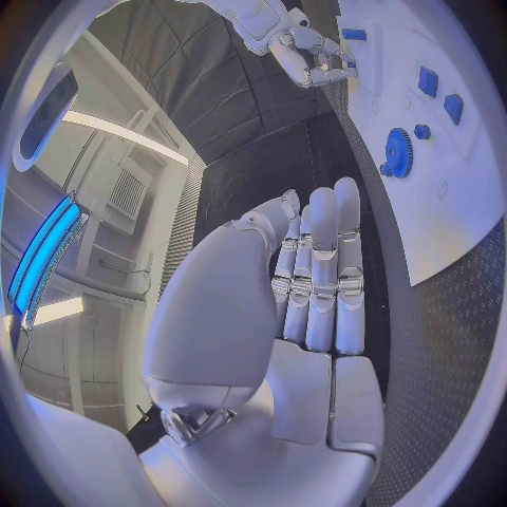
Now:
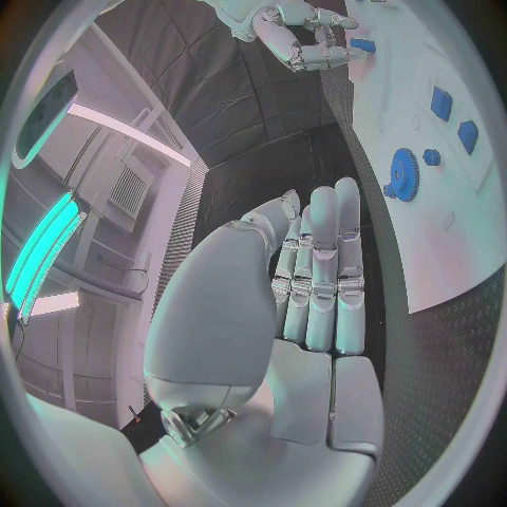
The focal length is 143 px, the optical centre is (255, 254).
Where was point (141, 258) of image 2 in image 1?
[142, 259]
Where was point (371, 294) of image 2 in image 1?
[372, 279]
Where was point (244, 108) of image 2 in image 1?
[240, 102]
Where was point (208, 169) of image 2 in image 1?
[206, 166]
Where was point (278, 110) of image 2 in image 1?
[274, 102]
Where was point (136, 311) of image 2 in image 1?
[140, 312]
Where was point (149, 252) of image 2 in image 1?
[150, 253]
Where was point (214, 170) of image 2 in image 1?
[212, 166]
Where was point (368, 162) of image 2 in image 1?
[364, 146]
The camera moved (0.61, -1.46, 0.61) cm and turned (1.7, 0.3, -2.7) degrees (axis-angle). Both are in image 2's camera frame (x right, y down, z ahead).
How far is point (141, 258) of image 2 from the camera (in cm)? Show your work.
Match in image 1: (142, 259)
Lens distortion: too large to triangulate
Estimated depth ~ 148.3 cm
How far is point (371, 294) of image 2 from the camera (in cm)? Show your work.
Match in image 1: (372, 279)
Lens distortion: too large to triangulate
Estimated depth ~ 53.7 cm
